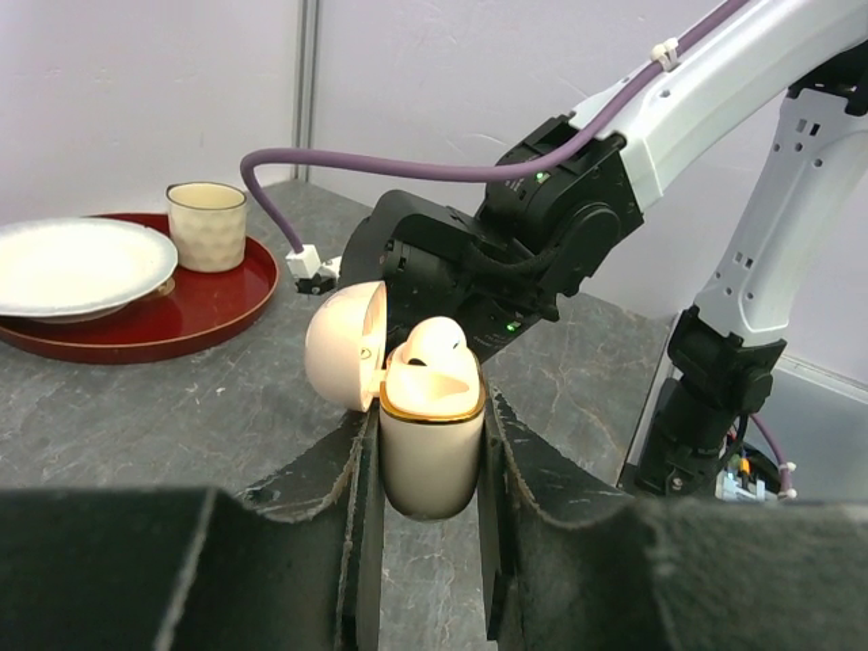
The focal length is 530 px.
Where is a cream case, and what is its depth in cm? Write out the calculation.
Location: (429, 387)
Edges: (341, 290), (474, 487)
Span in pixels = √((474 - 341)² + (487 - 290)²) = 238 px
True span ≈ 5.2 cm
Distance = focal length × true span / span in pixels = 530 × 5.2 / 238 = 11.6 cm
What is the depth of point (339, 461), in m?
0.09
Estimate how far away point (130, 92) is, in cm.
69.1
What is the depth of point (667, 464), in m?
0.50
